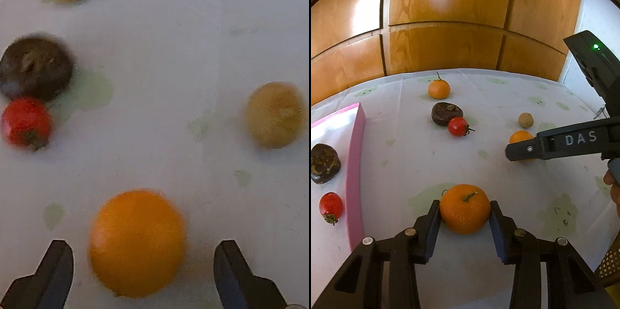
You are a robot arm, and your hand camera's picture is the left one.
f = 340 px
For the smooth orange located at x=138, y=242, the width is 3.4 cm.
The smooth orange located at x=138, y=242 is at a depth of 11.0 cm.
